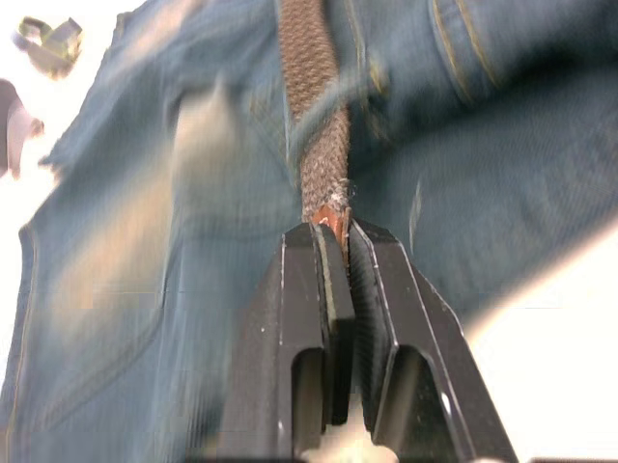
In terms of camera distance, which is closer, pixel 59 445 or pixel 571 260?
pixel 571 260

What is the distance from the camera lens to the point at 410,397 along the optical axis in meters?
0.061

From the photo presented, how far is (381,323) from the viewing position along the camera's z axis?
64 millimetres

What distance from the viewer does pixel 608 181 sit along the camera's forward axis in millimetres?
109

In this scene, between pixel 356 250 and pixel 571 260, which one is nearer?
pixel 356 250

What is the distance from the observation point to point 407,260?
0.073 m

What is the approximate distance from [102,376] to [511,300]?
20.4 centimetres

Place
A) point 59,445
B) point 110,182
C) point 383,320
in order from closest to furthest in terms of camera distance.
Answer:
point 383,320, point 59,445, point 110,182

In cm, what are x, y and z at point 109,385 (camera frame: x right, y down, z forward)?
(-10.4, 8.2, 19.9)

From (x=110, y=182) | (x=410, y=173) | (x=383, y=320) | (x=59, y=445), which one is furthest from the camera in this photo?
(x=110, y=182)

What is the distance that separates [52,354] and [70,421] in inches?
2.03

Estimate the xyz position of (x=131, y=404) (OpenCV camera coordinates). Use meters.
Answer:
(-0.084, 0.083, 0.180)

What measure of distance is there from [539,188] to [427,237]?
3.7cm

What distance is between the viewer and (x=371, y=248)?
7.5cm

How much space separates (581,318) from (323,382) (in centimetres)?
8.4

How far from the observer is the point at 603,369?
0.318 feet

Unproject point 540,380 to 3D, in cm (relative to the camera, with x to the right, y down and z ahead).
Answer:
(6.4, 4.1, 10.3)

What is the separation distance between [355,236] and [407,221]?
5.3 cm

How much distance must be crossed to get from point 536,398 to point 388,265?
68 mm

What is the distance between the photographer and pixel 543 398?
0.101 metres

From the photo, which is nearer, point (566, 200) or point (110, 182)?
point (566, 200)

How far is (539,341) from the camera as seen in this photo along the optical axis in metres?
0.107

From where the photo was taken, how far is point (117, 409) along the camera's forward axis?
18.6 cm
